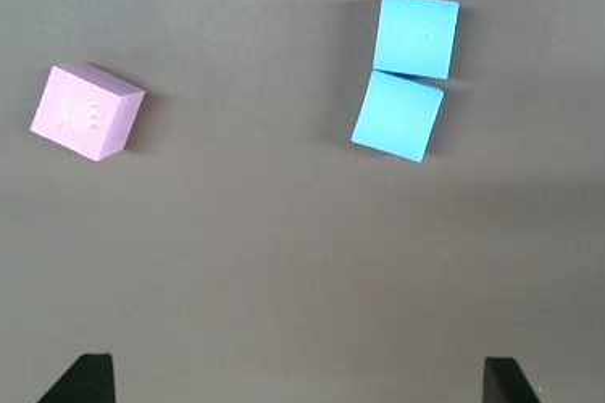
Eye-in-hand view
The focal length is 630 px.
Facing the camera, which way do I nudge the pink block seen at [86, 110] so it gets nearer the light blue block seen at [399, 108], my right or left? left
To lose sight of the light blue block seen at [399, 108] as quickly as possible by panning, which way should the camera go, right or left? left
